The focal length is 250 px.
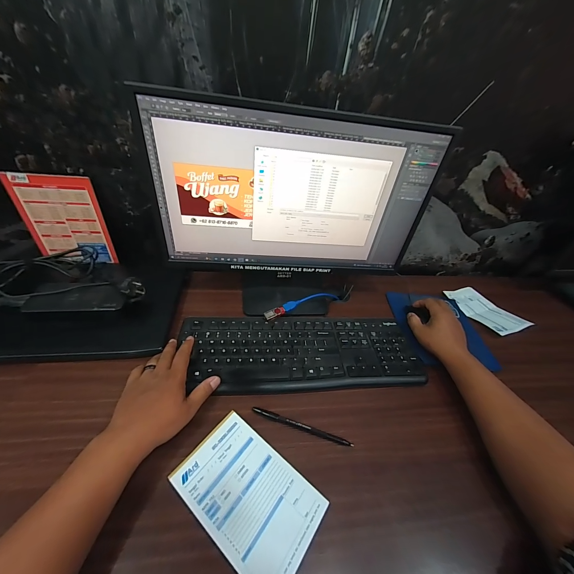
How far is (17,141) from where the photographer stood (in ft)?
1.460

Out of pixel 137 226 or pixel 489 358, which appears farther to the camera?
pixel 137 226

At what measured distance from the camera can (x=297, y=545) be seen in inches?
10.63

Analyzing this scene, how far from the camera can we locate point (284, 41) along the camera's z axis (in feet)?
1.307

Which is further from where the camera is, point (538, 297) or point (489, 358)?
point (538, 297)

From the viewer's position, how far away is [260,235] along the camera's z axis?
1.580 feet

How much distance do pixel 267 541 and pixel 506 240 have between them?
0.890 metres

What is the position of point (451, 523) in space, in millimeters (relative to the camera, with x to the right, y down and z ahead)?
(201, 291, 306)

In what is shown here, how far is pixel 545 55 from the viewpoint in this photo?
1.481 ft

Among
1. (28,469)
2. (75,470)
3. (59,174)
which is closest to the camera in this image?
(75,470)

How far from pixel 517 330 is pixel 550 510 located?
0.373 metres

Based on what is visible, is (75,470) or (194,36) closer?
(75,470)

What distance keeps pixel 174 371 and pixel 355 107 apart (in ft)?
1.806

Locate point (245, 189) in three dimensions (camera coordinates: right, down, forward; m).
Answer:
(-0.072, -0.167, 0.427)

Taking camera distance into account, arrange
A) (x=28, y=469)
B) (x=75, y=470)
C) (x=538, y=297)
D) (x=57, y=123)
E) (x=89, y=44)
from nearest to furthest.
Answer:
(x=75, y=470)
(x=28, y=469)
(x=89, y=44)
(x=57, y=123)
(x=538, y=297)

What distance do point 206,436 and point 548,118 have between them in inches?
33.74

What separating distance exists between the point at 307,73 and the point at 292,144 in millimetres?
148

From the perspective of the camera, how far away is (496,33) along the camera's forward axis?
1.374ft

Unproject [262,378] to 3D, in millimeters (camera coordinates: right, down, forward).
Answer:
(-40, 149, 405)

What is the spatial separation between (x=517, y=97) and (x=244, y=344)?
2.352ft

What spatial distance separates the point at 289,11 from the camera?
14.89 inches

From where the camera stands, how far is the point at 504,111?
0.501 metres

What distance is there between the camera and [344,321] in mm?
517
